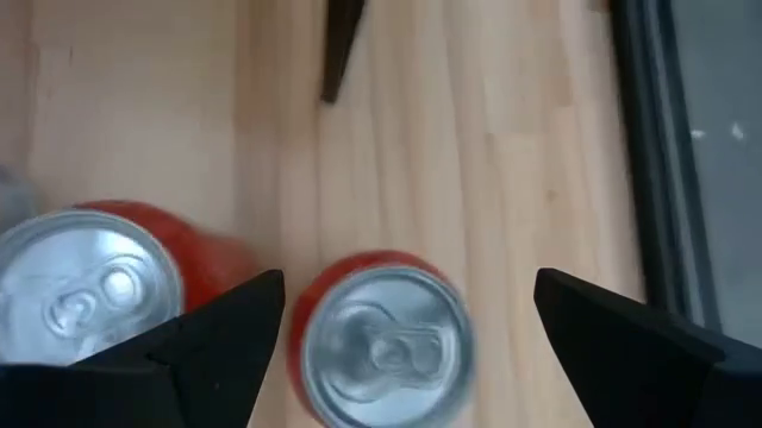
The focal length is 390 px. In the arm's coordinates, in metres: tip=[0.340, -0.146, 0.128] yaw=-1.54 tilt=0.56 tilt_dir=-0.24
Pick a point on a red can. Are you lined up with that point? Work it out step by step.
Red can: at (192, 245)
Spot straight below the gripper: (401, 280)
Error right in the image ≈ -0.067 m
Error up in the image ≈ 0.010 m
Image right, in the arm's axes = (cos(yaw), sin(yaw)) = (cos(-1.54), sin(-1.54)) = (0.031, -1.000)
Image up, in the arm's axes = (-sin(yaw), cos(yaw)) = (1.000, 0.031)
Move = error right · image right + error up · image up = -0.067 · (0.031, -1.000) + 0.010 · (1.000, 0.031) = (0.008, 0.067) m
Goal = tip + move = (0.340, -0.146) + (0.008, 0.067) = (0.348, -0.079) m
Length of the move = √(0.008² + 0.067²) = 0.067 m
Lined up (within 0.02 m)? 0.067 ≥ 0.02, so no
